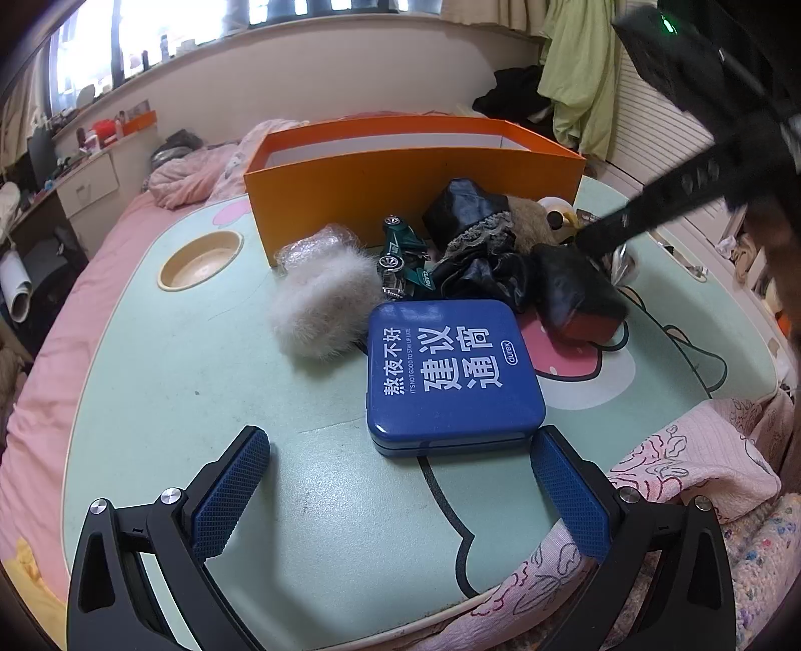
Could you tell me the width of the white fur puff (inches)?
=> 2.1in
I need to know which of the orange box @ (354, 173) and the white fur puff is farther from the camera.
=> the orange box
